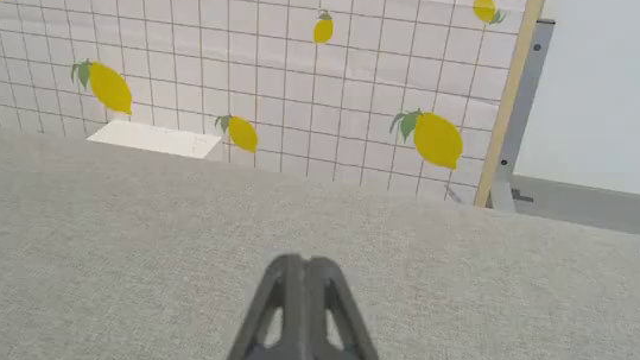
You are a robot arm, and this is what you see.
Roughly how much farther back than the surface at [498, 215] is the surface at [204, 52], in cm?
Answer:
51.0
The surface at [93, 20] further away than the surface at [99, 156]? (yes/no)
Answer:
Yes.
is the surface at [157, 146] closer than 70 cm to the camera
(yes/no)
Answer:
No.
